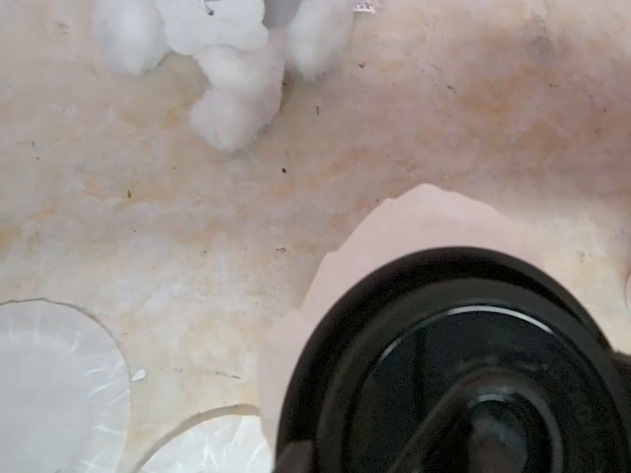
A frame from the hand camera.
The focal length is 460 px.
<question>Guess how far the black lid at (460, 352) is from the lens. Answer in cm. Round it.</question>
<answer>10 cm</answer>
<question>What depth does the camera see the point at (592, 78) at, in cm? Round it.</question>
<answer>32 cm</answer>
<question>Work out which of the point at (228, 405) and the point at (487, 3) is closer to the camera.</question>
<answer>The point at (228, 405)</answer>
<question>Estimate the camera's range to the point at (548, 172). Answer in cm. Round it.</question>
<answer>30 cm</answer>
